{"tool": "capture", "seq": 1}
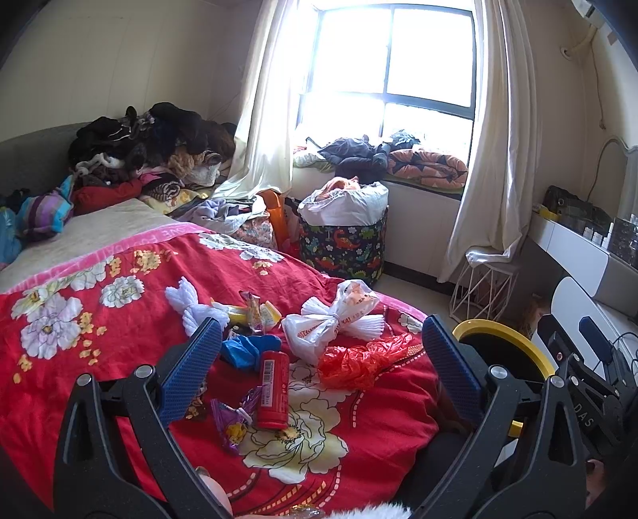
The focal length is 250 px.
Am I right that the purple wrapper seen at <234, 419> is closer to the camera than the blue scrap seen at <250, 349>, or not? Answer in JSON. {"estimate": true}
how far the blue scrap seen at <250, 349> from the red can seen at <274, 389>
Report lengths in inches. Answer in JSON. {"estimate_in": 2.3}
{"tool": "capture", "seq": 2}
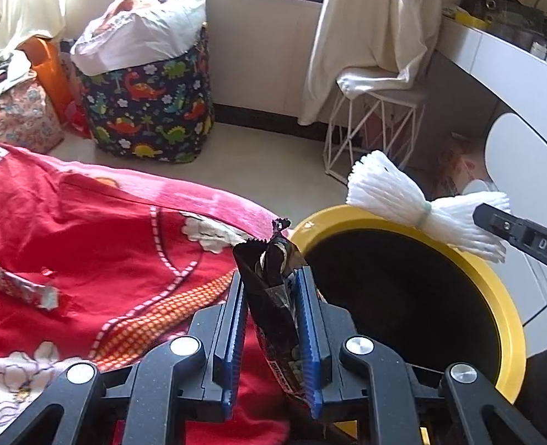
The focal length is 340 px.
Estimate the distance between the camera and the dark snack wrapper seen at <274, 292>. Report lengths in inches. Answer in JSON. {"estimate_in": 4.1}
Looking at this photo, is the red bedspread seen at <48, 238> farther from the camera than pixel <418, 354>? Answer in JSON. {"estimate": false}
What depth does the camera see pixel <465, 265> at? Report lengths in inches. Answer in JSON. {"estimate_in": 13.9}
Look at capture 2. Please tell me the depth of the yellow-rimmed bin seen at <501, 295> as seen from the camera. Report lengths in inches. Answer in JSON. {"estimate_in": 12.3}
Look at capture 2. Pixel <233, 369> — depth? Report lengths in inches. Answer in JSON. {"estimate_in": 3.0}
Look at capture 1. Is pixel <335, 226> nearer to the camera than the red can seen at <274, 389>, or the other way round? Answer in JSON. {"estimate": "red can seen at <274, 389>"}
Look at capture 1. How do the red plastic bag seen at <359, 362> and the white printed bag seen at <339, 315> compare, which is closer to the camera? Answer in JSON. {"estimate": "red plastic bag"}
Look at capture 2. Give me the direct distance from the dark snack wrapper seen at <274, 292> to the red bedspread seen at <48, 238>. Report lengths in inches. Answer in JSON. {"estimate_in": 11.1}
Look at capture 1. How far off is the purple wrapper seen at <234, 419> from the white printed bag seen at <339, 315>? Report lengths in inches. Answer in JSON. {"estimate_in": 8.3}
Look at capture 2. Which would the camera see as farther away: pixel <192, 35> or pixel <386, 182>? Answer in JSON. {"estimate": "pixel <192, 35>"}
